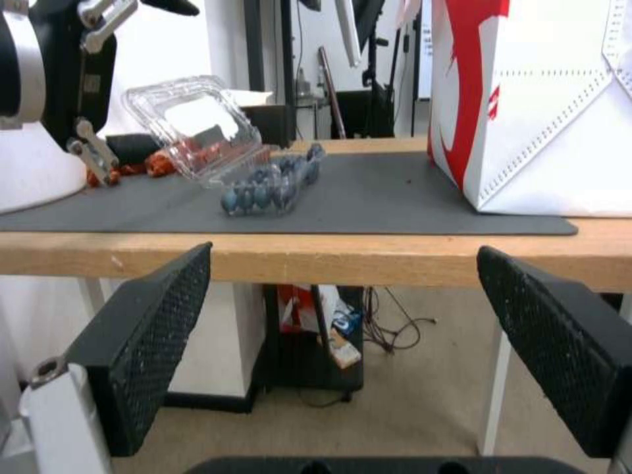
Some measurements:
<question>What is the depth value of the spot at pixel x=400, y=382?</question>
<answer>126.8 cm</answer>
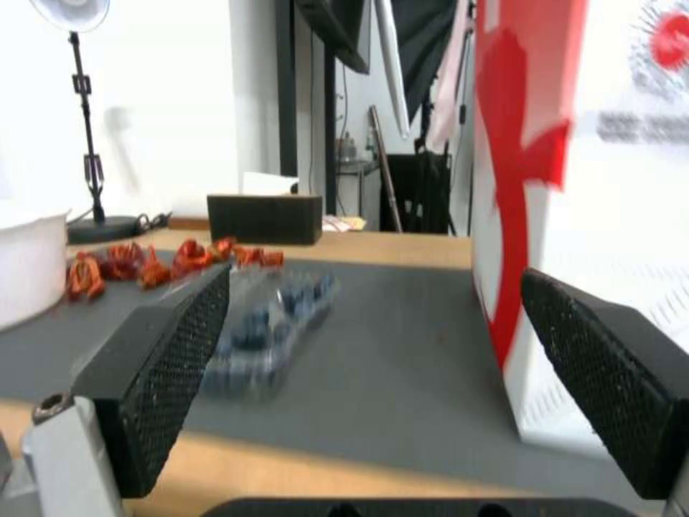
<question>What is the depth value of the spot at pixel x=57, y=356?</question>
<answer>33.2 cm</answer>
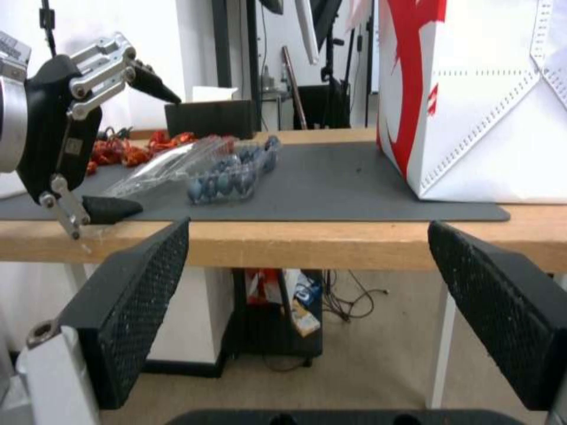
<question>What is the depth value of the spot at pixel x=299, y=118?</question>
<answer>259.8 cm</answer>
